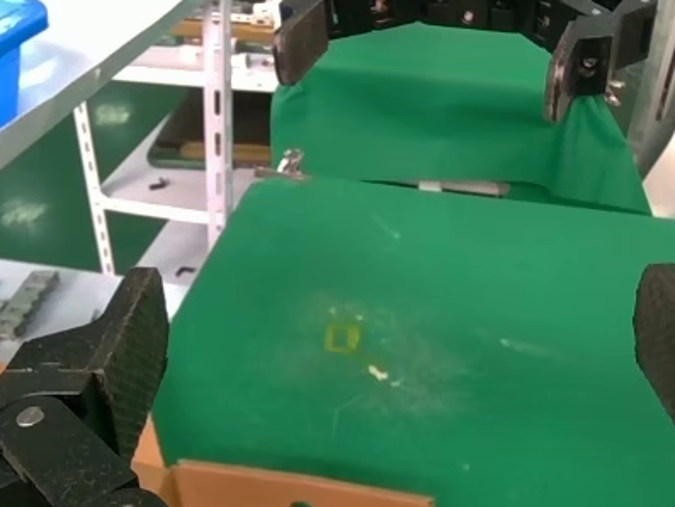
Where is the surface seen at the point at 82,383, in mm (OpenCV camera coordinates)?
(-40, 21, 118)

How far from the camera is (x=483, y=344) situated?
0.679 meters

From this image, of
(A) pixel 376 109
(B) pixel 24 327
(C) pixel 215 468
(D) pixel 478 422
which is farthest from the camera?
(A) pixel 376 109

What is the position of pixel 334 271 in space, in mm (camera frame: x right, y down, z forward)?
(-3, 18, 758)

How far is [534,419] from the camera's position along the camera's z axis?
0.607 metres

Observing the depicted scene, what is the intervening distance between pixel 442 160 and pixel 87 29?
90.2 cm

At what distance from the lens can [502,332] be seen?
69.2 cm

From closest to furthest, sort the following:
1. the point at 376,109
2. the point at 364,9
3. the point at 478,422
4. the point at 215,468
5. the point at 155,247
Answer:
the point at 364,9 → the point at 215,468 → the point at 478,422 → the point at 376,109 → the point at 155,247

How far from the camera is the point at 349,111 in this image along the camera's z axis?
1.326m

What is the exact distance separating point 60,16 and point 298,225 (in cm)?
34.7

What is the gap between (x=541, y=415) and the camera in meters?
0.610

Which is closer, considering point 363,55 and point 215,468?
point 215,468

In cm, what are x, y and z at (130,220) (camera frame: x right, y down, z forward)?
(-60.6, -9.8, 217.9)

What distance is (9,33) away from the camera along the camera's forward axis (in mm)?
369

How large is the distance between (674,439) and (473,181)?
834 millimetres

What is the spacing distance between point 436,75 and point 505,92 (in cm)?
12.4

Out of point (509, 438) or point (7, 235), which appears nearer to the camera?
point (509, 438)

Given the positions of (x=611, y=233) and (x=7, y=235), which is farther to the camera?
(x=7, y=235)

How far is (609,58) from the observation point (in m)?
0.255

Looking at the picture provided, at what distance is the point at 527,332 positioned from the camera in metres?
0.694

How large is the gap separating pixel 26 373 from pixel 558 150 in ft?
4.267

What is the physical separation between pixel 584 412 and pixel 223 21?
480 millimetres

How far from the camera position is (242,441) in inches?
22.65
